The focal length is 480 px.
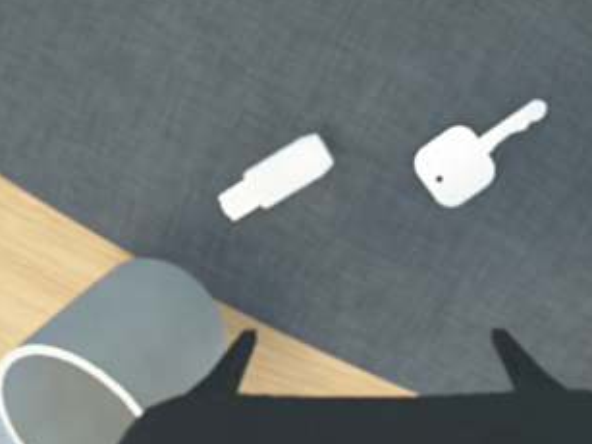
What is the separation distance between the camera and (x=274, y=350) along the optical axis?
23.0cm

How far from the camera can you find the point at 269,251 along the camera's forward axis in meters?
0.215

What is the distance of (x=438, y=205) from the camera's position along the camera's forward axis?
0.649ft

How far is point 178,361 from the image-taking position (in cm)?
17.7

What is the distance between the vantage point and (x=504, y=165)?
189mm

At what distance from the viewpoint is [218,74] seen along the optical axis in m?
0.197

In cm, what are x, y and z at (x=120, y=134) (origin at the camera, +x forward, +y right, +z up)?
(21.0, -8.1, 4.0)

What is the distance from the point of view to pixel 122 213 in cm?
22.0

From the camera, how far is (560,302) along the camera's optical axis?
0.660ft

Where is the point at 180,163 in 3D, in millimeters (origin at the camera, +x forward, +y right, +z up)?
(210, -52, 26)

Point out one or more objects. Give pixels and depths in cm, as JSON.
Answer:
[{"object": "plug", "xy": [278, 176], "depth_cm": 19.3}, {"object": "key", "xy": [467, 157], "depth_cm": 18.7}, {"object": "mug", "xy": [118, 340], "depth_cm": 15.9}]
